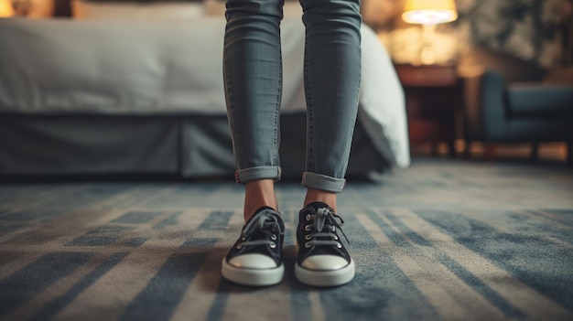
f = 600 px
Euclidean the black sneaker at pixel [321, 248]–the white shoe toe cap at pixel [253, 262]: 12.9 cm
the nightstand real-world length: 53.8 cm
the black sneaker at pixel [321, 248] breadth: 8.8 cm
